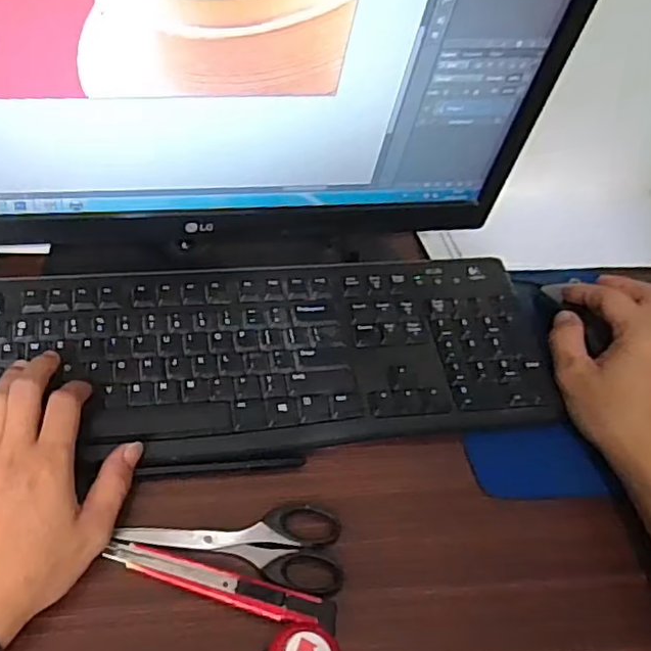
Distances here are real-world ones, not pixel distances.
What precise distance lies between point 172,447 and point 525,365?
10.78 inches

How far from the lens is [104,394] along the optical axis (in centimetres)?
41.6

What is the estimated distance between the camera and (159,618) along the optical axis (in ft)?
1.17

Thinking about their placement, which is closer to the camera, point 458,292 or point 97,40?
point 97,40

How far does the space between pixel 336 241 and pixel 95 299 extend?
22.5 cm

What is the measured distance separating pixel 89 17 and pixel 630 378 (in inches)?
16.39

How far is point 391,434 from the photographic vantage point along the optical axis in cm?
46.5

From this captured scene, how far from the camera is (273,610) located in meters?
0.37

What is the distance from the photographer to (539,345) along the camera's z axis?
1.770 feet

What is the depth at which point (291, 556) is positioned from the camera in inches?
15.63

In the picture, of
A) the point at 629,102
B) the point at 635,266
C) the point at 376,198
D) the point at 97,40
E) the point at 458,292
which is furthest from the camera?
the point at 635,266

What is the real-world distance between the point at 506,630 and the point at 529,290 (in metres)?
0.29

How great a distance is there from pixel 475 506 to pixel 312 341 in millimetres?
160

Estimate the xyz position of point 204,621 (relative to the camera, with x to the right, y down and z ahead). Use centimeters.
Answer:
(-7.5, 17.9, 36.4)

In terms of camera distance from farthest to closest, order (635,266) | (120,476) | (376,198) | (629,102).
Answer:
(635,266) → (629,102) → (376,198) → (120,476)

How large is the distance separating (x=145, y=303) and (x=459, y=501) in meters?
0.27

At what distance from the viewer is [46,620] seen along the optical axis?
0.34 m

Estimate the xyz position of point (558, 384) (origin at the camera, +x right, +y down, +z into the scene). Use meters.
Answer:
(0.159, 0.047, 0.513)

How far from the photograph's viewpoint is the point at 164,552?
379 mm

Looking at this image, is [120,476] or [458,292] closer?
[120,476]

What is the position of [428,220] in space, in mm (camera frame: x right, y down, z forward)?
(73, -82, 552)

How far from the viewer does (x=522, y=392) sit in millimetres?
504

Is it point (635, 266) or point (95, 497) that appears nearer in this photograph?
point (95, 497)
